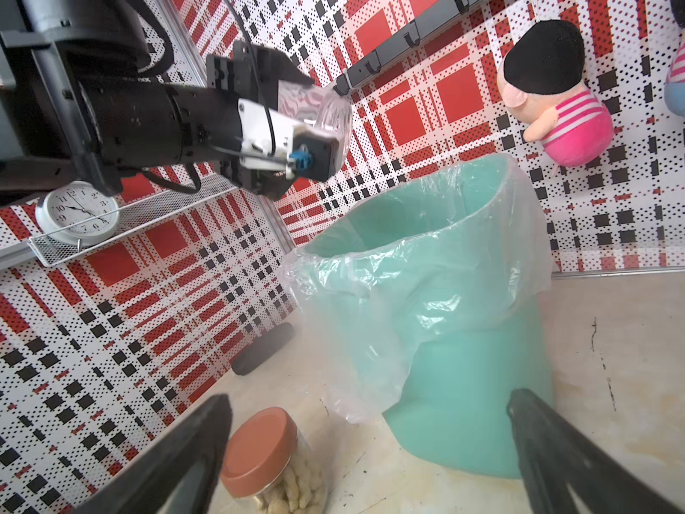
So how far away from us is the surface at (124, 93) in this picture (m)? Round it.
approx. 0.20 m

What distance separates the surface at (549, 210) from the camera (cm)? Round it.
approx. 49 cm

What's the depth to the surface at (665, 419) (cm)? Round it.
approx. 25 cm

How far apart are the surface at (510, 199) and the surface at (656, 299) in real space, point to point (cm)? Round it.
approx. 37 cm

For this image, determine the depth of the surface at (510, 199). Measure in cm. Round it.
approx. 19 cm

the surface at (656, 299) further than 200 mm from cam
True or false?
true

